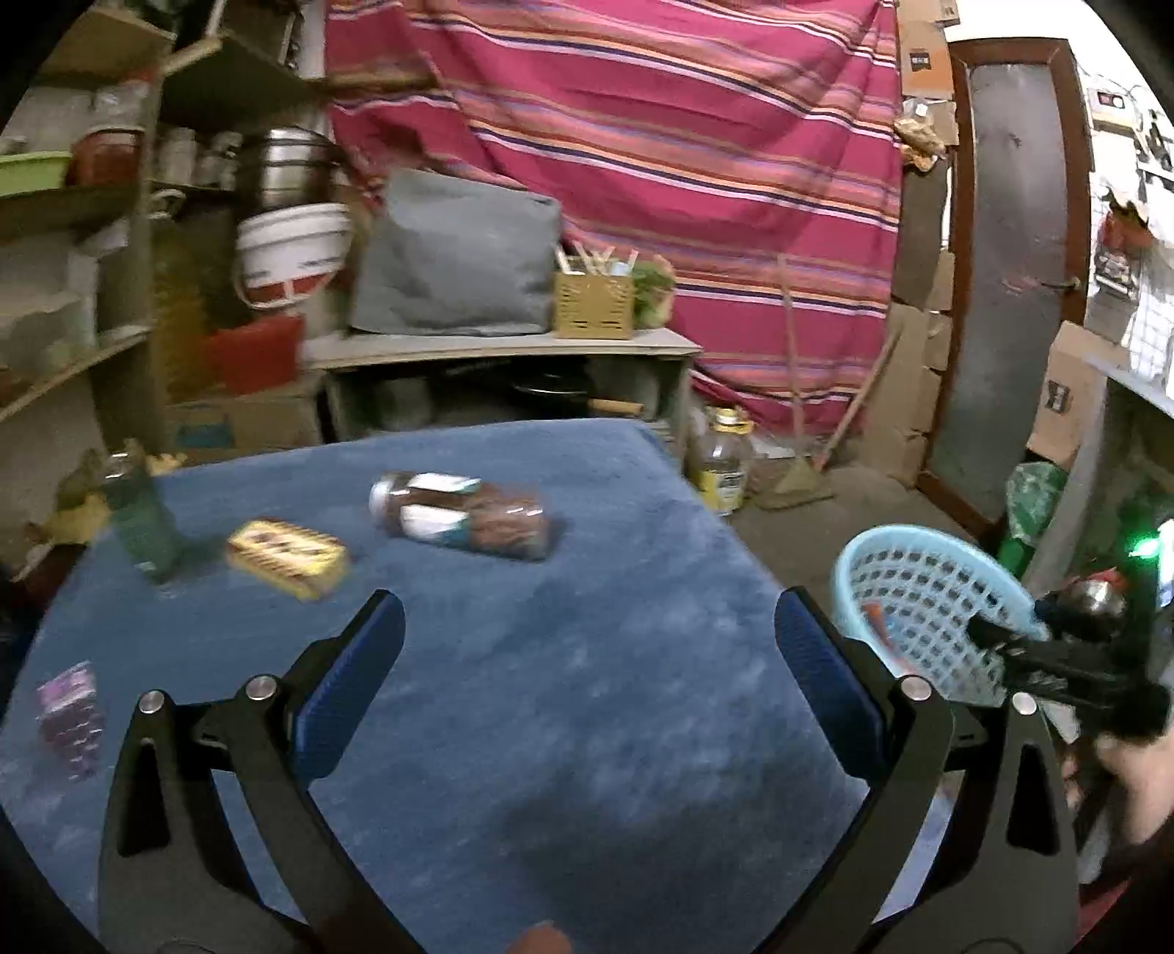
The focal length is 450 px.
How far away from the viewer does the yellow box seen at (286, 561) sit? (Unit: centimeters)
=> About 30.7 cm.
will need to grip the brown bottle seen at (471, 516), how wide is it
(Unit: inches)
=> It measures about 2.4 in.
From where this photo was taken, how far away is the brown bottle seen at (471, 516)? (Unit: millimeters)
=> I'd say 348 mm.
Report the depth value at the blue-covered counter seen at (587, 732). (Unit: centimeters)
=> 22.2 cm from the camera.
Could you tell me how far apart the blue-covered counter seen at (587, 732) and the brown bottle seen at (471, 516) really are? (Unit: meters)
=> I'd say 0.190 m.
